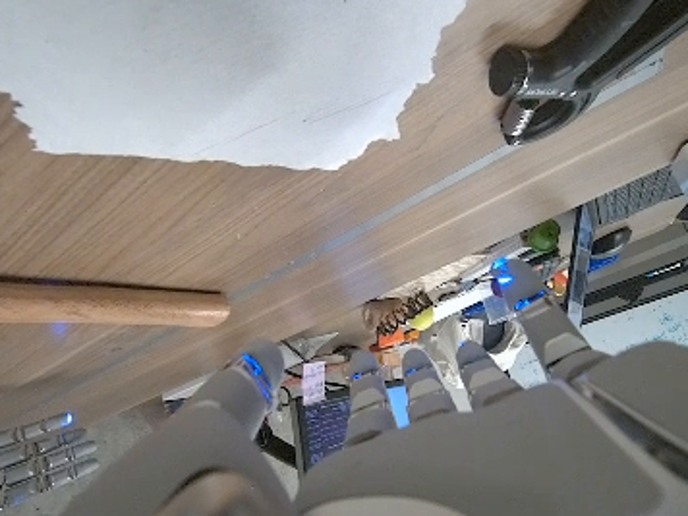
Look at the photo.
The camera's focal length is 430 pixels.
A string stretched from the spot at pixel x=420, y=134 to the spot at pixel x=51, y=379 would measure 56.5 centimetres.
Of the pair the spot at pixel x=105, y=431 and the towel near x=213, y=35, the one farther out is the spot at pixel x=105, y=431.
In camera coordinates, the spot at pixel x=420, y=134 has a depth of 31.0 centimetres.
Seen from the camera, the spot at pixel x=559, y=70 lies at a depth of 26.2 centimetres.
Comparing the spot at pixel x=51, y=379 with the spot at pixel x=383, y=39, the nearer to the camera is the spot at pixel x=383, y=39.
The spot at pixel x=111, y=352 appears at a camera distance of 53.8 centimetres.
